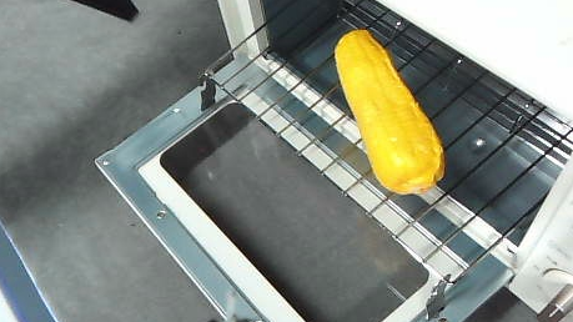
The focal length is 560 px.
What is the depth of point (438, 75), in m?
0.47
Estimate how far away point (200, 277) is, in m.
0.42
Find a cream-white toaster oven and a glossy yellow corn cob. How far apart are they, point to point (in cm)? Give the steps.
Cream-white toaster oven: at (348, 276), depth ≈ 43.5 cm
Glossy yellow corn cob: at (401, 140), depth ≈ 33.8 cm
Gap in the image plane ≈ 9.1 cm
Depth gap = 43.5 - 33.8 = 9.7 cm
Total distance = √(gap in the image plane² + depth gap²) = √(9.1² + 9.7²) = 13.3 cm
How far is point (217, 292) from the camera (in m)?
0.42
